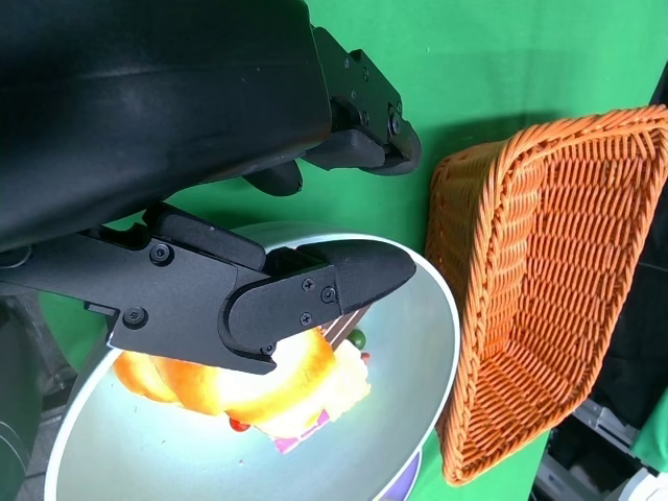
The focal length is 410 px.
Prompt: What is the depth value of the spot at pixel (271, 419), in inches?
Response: About 6.6in.

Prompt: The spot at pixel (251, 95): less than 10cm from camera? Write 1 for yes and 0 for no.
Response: 1

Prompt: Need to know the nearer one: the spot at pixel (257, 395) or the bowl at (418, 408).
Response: That would be the spot at pixel (257, 395).

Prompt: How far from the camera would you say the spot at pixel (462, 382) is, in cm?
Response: The camera is 27.3cm from the spot at pixel (462, 382).

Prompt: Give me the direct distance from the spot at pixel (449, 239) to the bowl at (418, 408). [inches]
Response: 4.5in or so.

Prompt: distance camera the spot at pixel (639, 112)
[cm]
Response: About 25.4cm from the camera.

